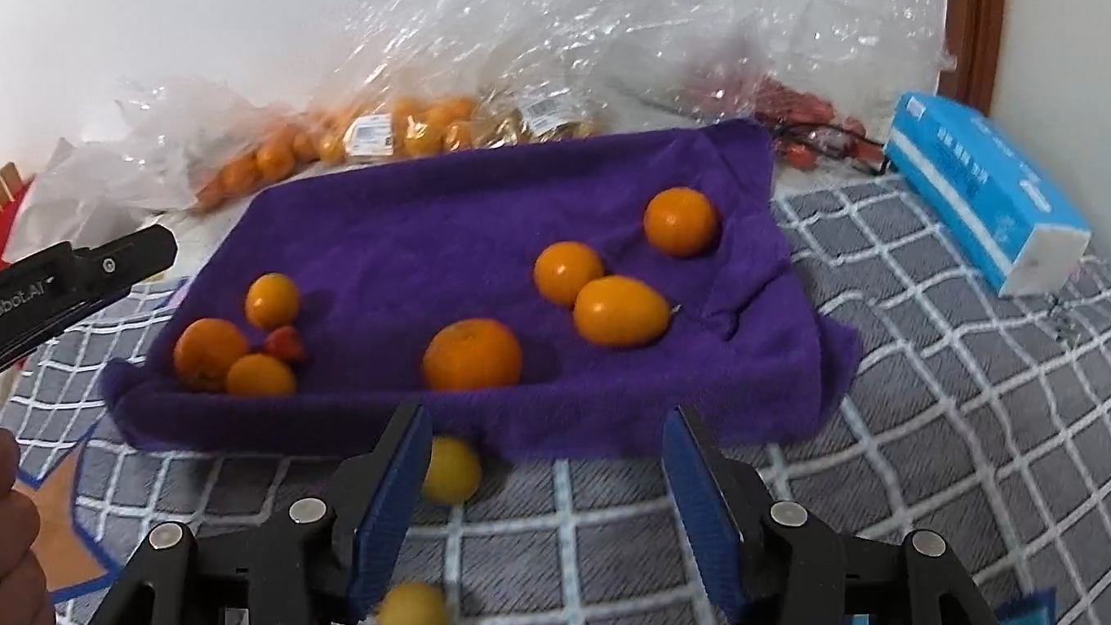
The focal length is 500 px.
Prompt: If a slot were just wide enough for the purple towel-lined tray at (389, 254) to pass through, could the oval orange fruit at (620, 310) pass through it too?
Response: yes

Prompt: Photographed from the same distance, which would take up fewer pixels in the image, the oval orange fruit at (620, 310) or the purple towel-lined tray at (389, 254)?
Response: the oval orange fruit

